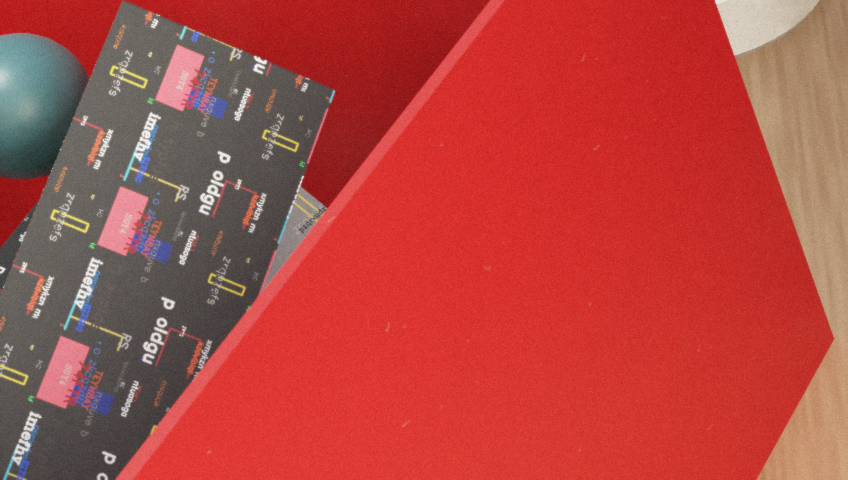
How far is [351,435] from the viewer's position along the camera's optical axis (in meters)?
0.60

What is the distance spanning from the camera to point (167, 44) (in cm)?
71.1

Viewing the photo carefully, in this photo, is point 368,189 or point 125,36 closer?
point 368,189

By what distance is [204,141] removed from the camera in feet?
2.31

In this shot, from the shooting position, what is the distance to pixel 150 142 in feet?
2.30

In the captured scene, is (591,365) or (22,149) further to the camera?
(22,149)

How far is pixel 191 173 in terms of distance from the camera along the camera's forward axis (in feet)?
2.30

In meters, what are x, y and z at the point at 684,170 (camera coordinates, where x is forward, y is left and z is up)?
(0.732, -0.083, 0.022)

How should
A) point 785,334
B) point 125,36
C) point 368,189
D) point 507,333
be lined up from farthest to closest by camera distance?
point 785,334, point 125,36, point 507,333, point 368,189

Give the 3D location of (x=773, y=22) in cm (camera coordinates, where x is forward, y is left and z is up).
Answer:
(97.7, -14.9, 9.3)

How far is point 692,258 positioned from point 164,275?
172 millimetres

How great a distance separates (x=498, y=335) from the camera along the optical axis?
2.143ft

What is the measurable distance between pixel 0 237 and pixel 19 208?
0.61 inches

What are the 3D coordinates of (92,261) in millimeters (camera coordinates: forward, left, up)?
(684, 99, -6)

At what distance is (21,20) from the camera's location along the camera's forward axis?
36.67 inches

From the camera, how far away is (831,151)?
91.1cm

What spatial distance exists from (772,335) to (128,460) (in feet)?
0.78

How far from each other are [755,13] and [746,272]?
233mm

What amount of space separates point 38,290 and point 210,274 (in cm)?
5.2

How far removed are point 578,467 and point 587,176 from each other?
0.288 ft

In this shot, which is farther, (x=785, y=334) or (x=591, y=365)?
(x=785, y=334)

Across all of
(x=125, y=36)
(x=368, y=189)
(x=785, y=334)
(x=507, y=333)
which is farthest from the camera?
(x=785, y=334)

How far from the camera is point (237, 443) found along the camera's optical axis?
1.853 feet
